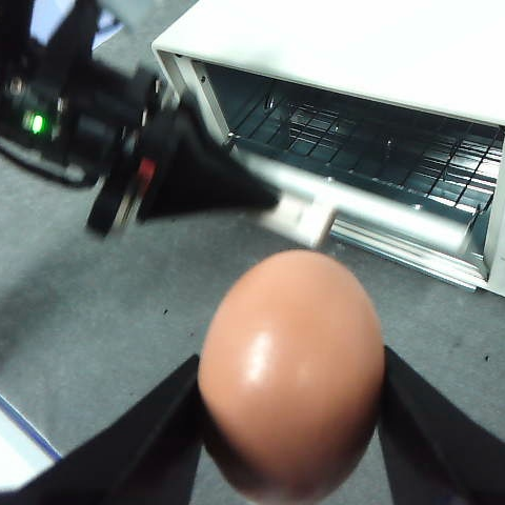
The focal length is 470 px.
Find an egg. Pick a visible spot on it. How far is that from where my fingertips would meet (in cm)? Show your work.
Where the fingertips would meet: pixel (292, 364), depth ≈ 12.3 cm
Egg: pixel (293, 357), depth ≈ 9.3 cm
Ahead = object depth − fingertip depth = 9.3 − 12.3 = -3.0 cm
Right of the fingertips ≈ 0.0 cm
Down from the fingertips ≈ -0.9 cm
Total distance = √(ahead² + right² + down²) = √((-3.0)² + 0.0² + (-0.9)²) = 3.1 cm
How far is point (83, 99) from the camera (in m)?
0.26
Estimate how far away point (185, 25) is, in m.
0.39
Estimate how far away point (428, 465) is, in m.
0.08
